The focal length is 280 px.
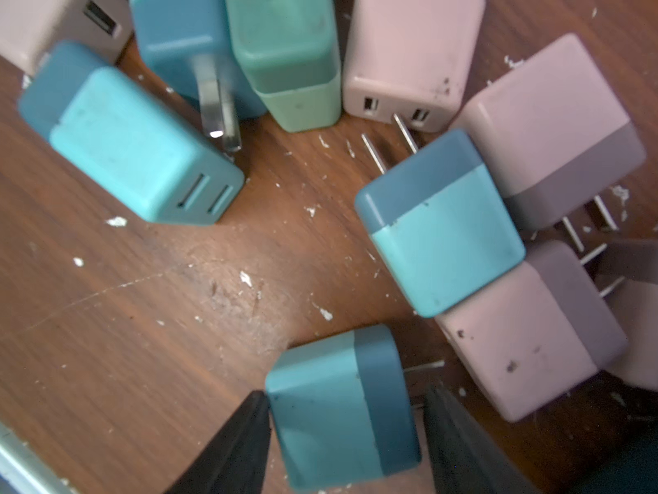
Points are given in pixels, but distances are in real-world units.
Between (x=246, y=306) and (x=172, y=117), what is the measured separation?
0.235 ft

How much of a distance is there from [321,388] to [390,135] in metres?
0.098

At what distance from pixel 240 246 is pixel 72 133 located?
62mm

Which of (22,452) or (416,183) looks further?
(22,452)

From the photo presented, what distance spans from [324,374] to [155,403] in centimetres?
8.5

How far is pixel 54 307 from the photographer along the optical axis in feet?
0.414

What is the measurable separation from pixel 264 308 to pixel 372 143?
0.082 meters

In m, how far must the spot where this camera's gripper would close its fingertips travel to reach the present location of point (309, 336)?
0.032

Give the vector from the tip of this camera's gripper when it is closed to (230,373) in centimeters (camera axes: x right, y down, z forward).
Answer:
(-4.7, 0.0, 2.7)

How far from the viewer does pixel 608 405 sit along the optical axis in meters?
0.113

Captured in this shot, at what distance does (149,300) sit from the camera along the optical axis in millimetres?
124

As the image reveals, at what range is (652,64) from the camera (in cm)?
11.6

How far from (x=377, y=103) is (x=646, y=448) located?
0.155 m

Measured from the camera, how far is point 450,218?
3.63 inches

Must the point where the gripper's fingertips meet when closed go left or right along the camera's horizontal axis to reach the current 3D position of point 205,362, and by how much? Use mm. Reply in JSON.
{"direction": "left", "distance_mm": 58}

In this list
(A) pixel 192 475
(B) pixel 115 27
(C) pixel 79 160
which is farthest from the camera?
(B) pixel 115 27

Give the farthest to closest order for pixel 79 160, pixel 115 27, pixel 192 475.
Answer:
pixel 115 27
pixel 79 160
pixel 192 475

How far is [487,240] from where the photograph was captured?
9.2cm

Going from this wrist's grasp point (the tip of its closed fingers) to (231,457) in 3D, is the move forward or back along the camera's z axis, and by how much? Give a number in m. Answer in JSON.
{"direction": "back", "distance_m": 0.025}

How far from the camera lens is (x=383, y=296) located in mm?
119

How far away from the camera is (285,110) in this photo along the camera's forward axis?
100 millimetres

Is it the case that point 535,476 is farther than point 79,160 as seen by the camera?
Yes

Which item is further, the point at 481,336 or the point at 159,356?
the point at 159,356

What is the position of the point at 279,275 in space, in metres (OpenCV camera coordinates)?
(-0.021, 0.012, 0.122)

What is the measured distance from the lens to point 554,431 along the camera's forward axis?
0.114 metres

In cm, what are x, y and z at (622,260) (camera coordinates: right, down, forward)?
(11.1, 0.5, 10.1)

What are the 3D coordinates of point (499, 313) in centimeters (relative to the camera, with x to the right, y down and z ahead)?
(5.8, 2.1, 9.2)
